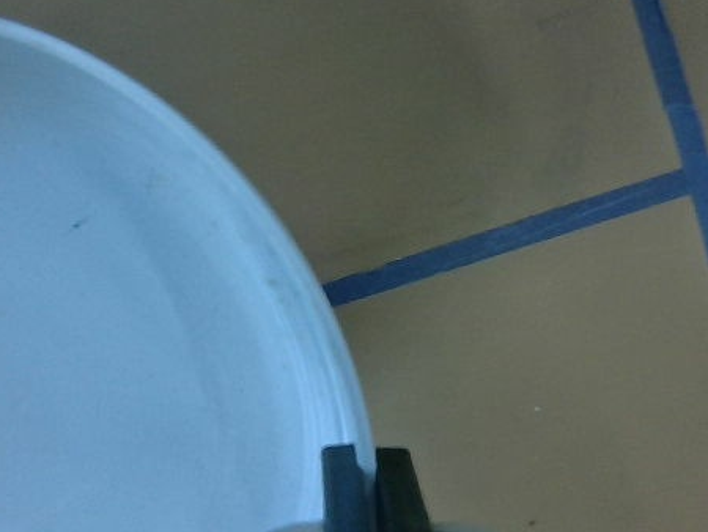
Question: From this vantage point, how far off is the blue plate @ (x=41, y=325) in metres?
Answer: Roughly 0.180 m.

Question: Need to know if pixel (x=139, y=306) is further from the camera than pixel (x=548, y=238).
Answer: no

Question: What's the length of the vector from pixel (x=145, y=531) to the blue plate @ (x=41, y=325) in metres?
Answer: approx 0.060 m

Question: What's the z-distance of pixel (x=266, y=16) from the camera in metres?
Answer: Approximately 0.251 m.

